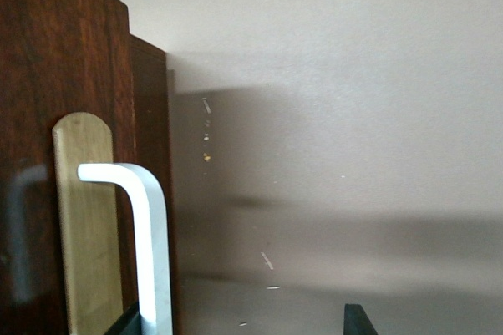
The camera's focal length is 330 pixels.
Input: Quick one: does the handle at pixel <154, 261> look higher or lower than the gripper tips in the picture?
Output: Higher.
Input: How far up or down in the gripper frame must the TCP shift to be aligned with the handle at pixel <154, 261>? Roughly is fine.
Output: 4cm up.
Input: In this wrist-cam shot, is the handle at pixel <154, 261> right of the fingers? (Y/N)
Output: N.
